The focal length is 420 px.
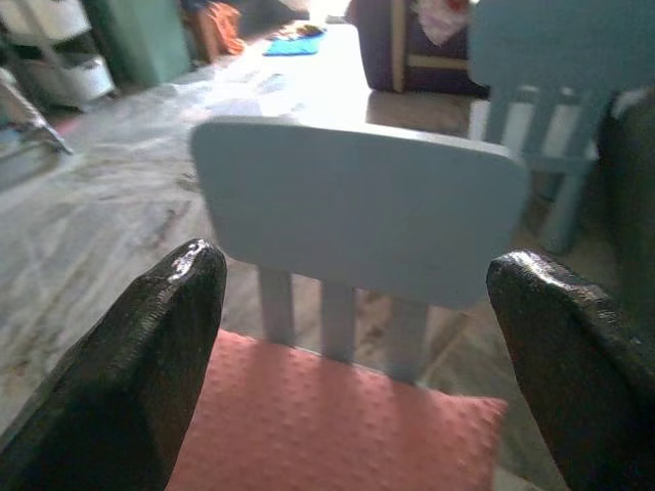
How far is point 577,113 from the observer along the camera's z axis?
0.878 metres

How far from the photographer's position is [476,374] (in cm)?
89.0

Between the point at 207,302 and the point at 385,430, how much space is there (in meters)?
0.421

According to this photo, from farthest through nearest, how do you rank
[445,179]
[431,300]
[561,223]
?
[561,223] > [431,300] > [445,179]

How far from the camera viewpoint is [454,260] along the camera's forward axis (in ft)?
1.424

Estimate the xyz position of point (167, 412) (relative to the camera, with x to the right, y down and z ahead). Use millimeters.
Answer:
(-27, 29, 70)

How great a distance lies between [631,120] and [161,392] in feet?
3.861

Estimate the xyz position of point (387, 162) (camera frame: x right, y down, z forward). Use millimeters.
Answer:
(58, -77, 409)

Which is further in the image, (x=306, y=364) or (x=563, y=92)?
(x=563, y=92)

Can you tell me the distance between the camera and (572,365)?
0.233 ft

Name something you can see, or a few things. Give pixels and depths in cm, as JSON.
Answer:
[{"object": "pillow", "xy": [338, 423], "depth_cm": 45.8}]

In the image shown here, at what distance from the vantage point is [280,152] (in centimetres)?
44.8

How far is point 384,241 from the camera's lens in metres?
0.453

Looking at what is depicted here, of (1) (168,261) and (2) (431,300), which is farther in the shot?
(2) (431,300)

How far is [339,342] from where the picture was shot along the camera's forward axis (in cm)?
55.8

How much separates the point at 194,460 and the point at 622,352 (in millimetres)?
491

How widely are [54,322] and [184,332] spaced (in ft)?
4.098

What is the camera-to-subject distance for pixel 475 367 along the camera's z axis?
90.1 cm
